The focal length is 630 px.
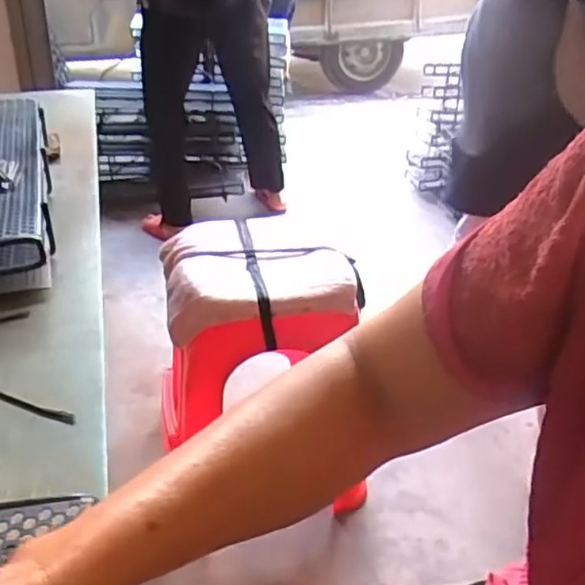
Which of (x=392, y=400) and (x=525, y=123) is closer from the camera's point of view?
(x=392, y=400)

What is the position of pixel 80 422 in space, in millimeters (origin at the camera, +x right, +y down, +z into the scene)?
(-198, 122, 578)

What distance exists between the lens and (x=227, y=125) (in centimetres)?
262.5

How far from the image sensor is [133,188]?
2.634 metres

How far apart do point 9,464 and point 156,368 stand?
1.070m

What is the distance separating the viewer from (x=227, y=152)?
273.3 cm

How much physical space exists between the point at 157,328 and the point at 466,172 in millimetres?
937

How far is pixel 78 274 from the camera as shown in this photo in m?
0.817

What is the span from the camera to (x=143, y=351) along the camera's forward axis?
1628 millimetres

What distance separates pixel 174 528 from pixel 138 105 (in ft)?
8.062

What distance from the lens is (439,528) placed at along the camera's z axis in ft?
4.016

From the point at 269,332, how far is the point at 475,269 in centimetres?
76.3

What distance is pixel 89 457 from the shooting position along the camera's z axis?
545mm

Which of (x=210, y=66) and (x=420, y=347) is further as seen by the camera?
(x=210, y=66)

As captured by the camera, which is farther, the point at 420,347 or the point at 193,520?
the point at 420,347

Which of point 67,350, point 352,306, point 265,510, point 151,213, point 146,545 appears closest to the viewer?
point 146,545

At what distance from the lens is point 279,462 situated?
1.095ft

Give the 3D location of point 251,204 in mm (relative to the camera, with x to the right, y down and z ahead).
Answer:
(-158, -338, 2407)

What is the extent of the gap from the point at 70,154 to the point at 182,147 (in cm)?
153.8

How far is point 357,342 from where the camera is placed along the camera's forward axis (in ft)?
1.188

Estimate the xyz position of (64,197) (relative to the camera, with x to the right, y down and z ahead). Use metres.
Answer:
(-0.380, -0.158, 1.024)

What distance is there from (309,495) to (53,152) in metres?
1.090

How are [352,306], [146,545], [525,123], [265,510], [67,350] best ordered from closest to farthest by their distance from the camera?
[146,545], [265,510], [67,350], [352,306], [525,123]
